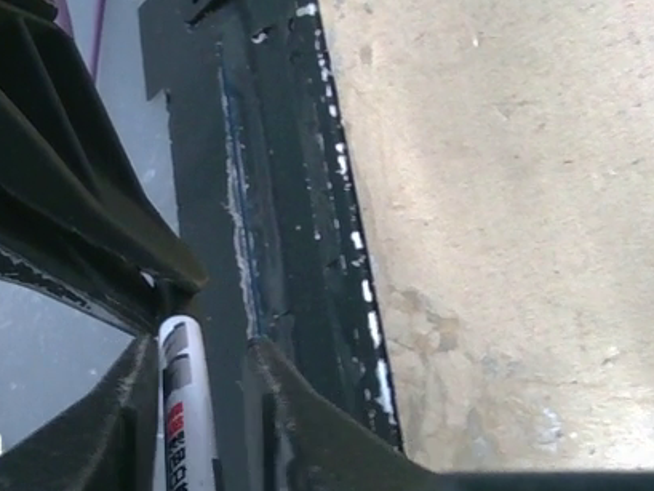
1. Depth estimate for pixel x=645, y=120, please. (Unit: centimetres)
It's roughly 21.1cm from the lens.
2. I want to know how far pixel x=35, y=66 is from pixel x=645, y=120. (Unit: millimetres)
About 164mm apart.
